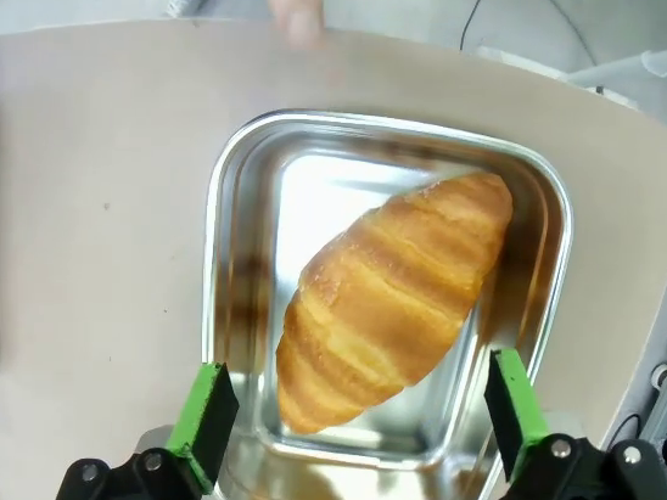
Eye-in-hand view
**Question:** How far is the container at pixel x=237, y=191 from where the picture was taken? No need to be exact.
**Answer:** 16 cm.

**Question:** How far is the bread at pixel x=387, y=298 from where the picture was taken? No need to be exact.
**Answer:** 15 cm.

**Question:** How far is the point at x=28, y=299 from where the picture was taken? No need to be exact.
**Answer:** 22 cm.

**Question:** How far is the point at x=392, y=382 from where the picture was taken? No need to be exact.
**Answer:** 15 cm.

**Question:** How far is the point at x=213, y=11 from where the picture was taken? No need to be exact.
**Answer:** 93 cm.

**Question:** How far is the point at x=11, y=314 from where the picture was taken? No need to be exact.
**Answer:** 22 cm.

